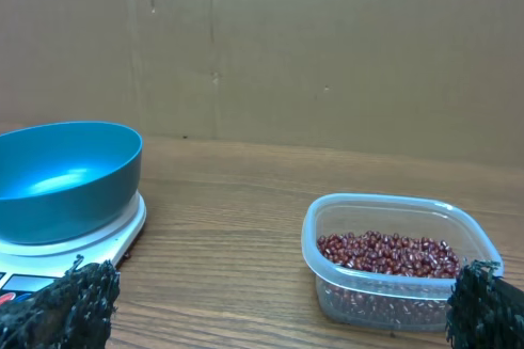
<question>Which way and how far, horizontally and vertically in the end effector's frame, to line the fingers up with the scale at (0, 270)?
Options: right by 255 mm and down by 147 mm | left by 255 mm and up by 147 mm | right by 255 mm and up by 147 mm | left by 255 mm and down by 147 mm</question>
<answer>left by 255 mm and down by 147 mm</answer>
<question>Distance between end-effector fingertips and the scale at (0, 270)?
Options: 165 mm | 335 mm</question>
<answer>335 mm</answer>
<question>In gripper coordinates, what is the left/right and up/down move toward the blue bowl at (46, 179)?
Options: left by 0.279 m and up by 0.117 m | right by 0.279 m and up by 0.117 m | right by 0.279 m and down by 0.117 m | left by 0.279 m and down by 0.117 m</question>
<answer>left by 0.279 m and down by 0.117 m</answer>
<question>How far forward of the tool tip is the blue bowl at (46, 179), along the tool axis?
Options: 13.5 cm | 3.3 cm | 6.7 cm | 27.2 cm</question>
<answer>27.2 cm</answer>
